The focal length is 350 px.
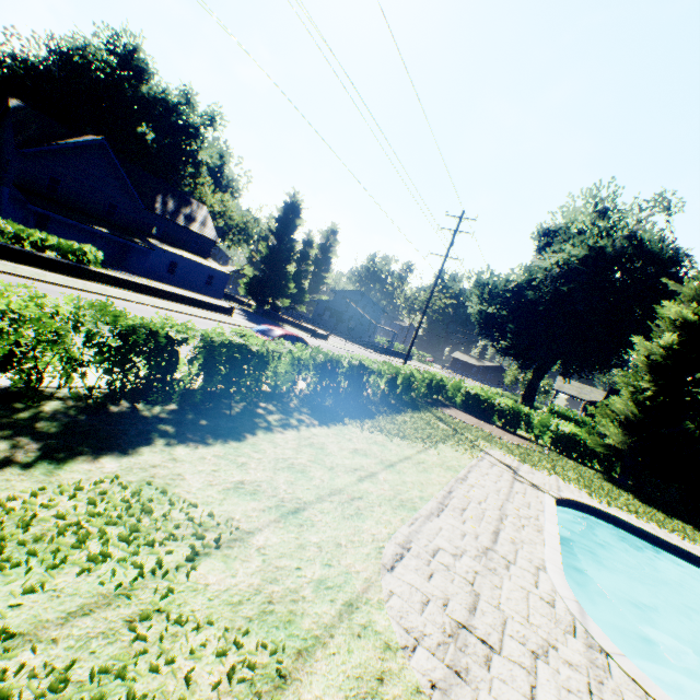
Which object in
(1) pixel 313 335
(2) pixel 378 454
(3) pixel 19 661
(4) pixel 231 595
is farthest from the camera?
(1) pixel 313 335

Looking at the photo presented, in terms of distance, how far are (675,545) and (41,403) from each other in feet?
57.0

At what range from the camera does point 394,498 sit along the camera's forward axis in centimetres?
717

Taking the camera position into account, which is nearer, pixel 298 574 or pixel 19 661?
pixel 19 661

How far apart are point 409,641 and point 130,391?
19.2 ft

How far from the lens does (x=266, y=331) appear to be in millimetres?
15117

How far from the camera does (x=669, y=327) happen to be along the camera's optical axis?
18344 mm

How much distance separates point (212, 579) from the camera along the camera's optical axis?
370 centimetres

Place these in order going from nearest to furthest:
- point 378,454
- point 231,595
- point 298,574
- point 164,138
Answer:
point 231,595 → point 298,574 → point 378,454 → point 164,138

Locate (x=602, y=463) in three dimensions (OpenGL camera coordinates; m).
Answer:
(14.96, -6.72, -20.77)

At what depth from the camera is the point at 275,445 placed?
24.7 feet

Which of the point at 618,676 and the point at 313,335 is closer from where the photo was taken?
the point at 618,676

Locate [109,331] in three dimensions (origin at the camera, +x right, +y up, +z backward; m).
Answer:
(-4.02, 0.30, -5.87)

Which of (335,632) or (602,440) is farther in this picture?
(602,440)

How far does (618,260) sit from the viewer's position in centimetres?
3161

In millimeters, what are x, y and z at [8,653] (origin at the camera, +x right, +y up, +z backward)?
(-2373, -2107, -2430)

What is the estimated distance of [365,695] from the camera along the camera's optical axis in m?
3.11

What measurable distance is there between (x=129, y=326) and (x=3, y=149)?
41962mm

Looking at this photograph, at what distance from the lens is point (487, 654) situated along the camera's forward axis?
4059 mm

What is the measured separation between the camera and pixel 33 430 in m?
5.03

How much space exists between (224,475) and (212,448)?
0.87m

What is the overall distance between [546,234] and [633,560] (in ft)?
116

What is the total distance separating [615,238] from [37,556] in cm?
3891
